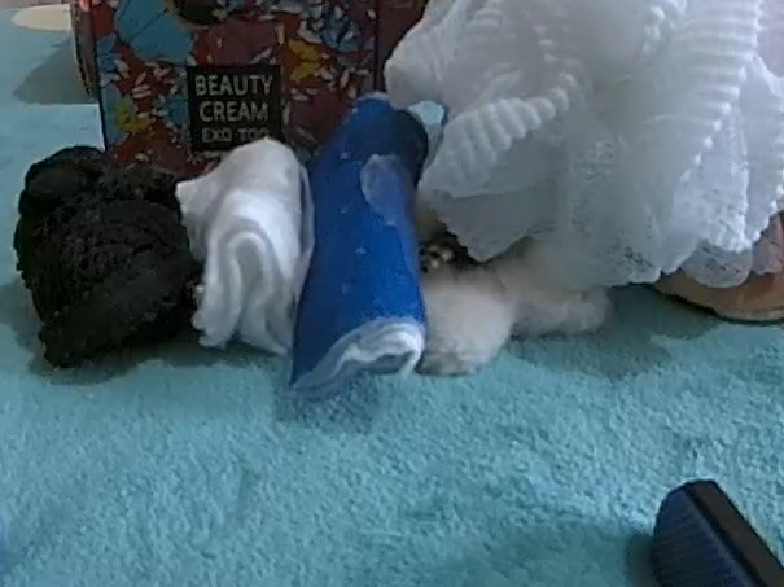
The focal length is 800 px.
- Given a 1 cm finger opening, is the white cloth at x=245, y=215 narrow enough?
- No.
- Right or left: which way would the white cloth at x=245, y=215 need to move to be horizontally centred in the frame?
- Right.
